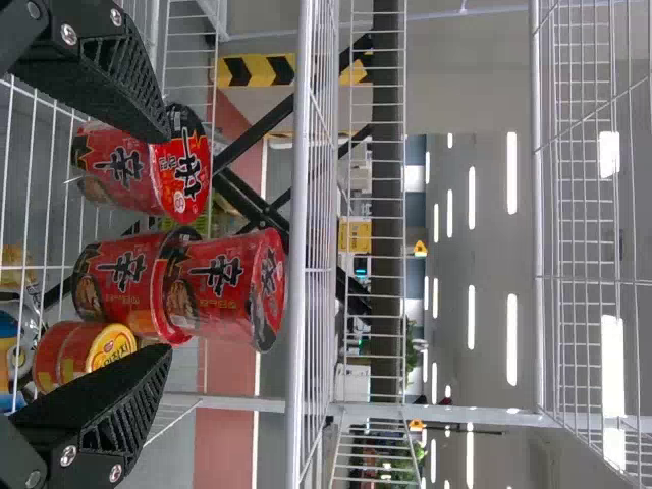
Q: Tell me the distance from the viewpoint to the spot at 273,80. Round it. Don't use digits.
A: five feet
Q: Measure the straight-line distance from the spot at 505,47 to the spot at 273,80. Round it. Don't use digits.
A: three feet
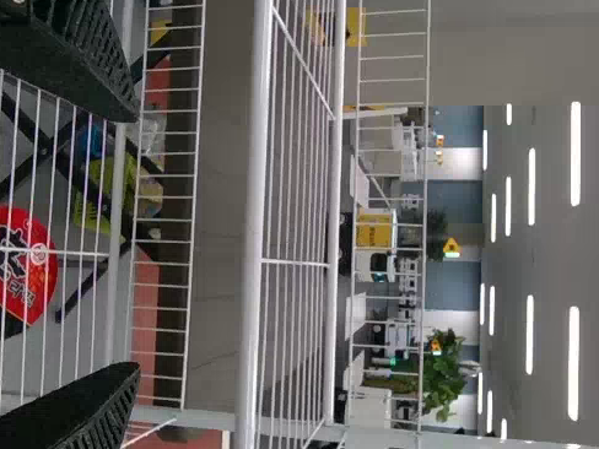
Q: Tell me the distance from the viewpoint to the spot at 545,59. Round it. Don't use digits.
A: six feet
